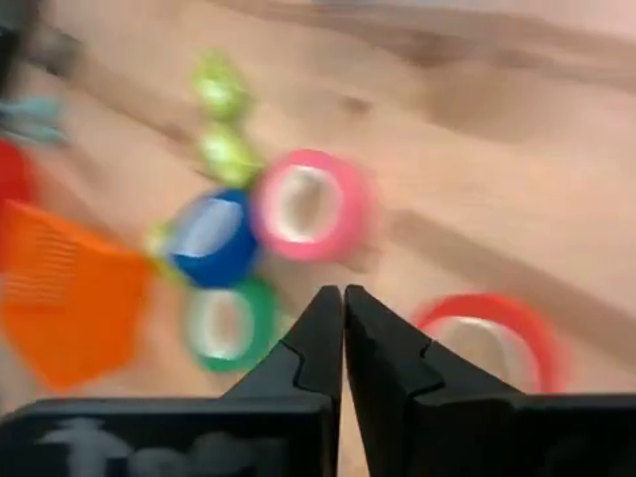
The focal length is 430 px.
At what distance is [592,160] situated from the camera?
0.182 metres

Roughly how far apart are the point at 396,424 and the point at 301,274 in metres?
0.193

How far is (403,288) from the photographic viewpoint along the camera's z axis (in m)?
0.223

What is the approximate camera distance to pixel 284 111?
0.279 m

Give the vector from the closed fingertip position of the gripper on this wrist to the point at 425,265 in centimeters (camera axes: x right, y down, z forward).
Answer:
(4.6, -0.5, 10.8)

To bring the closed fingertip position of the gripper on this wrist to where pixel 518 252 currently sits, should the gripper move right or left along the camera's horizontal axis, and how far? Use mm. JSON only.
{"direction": "right", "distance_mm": 82}

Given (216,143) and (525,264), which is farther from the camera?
(216,143)

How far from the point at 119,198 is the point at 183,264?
168 millimetres

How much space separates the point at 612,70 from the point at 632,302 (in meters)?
0.096

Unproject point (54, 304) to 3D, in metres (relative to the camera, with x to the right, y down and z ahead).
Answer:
(-0.256, 0.064, 0.410)

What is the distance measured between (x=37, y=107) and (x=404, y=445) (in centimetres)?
52.6

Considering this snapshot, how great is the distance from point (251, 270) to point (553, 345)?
0.163m

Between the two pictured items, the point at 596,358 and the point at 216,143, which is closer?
the point at 596,358

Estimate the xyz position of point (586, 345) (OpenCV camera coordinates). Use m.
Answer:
(0.110, 0.044, 0.177)

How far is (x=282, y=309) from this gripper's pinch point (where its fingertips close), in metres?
0.160

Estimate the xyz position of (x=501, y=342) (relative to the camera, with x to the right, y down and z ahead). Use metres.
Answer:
(0.083, 0.047, 0.195)

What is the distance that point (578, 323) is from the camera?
179 mm

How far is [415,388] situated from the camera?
0.201ft

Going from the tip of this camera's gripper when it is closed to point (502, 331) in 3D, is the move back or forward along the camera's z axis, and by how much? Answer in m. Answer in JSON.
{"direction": "forward", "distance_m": 0.085}

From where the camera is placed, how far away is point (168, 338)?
32.2cm

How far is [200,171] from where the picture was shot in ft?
1.049

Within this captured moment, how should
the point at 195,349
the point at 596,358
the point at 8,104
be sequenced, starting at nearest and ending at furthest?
1. the point at 596,358
2. the point at 195,349
3. the point at 8,104

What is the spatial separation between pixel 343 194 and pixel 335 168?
1.7 cm

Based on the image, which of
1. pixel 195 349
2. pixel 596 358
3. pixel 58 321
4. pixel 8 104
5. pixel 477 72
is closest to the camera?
pixel 596 358

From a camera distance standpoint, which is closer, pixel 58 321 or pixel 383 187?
pixel 383 187

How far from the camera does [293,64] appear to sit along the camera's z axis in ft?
0.913

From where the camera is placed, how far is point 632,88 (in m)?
0.176
